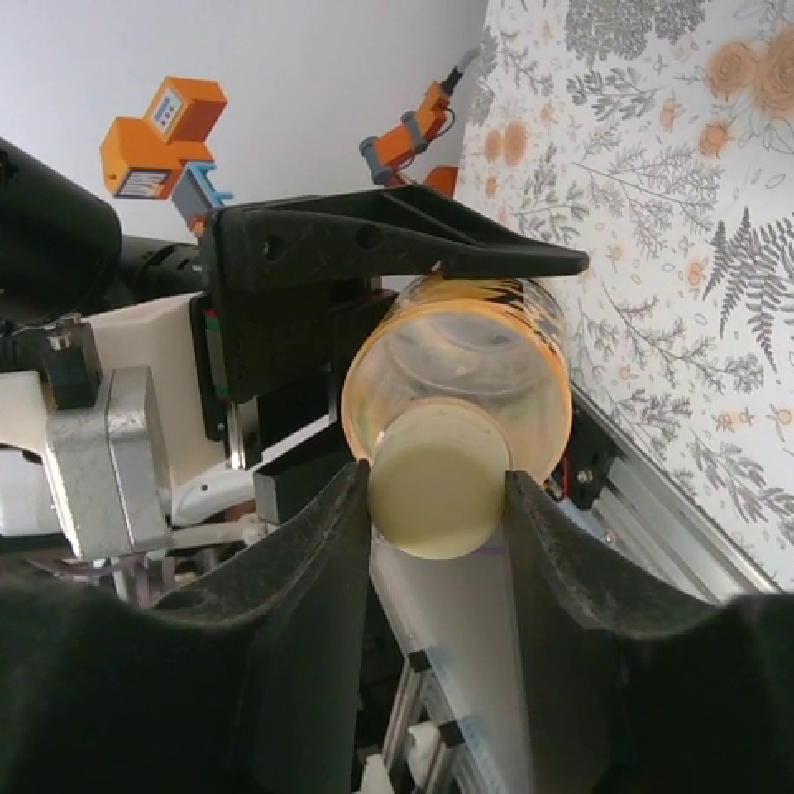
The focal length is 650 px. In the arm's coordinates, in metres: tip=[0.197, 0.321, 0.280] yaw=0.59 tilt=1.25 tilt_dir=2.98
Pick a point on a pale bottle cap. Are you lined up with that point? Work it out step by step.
Pale bottle cap: at (435, 483)
Spot straight below the gripper: right of the picture
Error right in the picture ≈ 0.019 m, ignoring height (the point only appears left of the landing spot because of the viewpoint)
Error up in the picture ≈ 0.005 m
Picture right, in the arm's axes = (cos(yaw), sin(yaw)) = (cos(0.59), sin(0.59)) = (0.831, 0.556)
Picture up, in the arm's axes = (-sin(yaw), cos(yaw)) = (-0.556, 0.831)
Move = error right × picture right + error up × picture up = 0.019 × (0.831, 0.556) + 0.005 × (-0.556, 0.831) = (0.013, 0.015) m
Goal = tip + move = (0.197, 0.321) + (0.013, 0.015) = (0.210, 0.336) m
Length of the move = √(0.013² + 0.015²) = 0.01985 m
Lined up (within 0.02 m)? 0.01985 < 0.02, so yes
